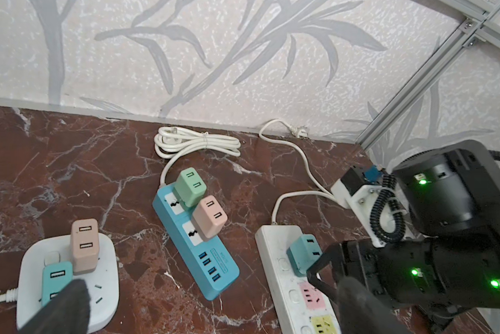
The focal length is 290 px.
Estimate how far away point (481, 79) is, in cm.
63.1
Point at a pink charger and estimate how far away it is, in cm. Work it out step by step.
Position in the image: (207, 217)
Edges: (194, 226), (222, 208)
Span in pixels = sqrt((222 - 194)^2 + (226 - 208)^2) = 33 px
Physical span ≈ 4.7 cm
Depth = focal length * physical span / span in pixels = 290 * 4.7 / 33 = 41.3 cm
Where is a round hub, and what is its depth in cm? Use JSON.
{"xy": [101, 279], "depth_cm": 32.8}
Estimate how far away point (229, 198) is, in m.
0.517
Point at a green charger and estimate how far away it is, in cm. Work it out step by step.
Position in the image: (190, 188)
Edges: (179, 174), (200, 200)
Span in pixels = sqrt((200 - 179)^2 + (200 - 174)^2) = 33 px
Physical span ≈ 4.6 cm
Depth = focal length * physical span / span in pixels = 290 * 4.6 / 33 = 40.4 cm
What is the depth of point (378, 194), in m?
0.335
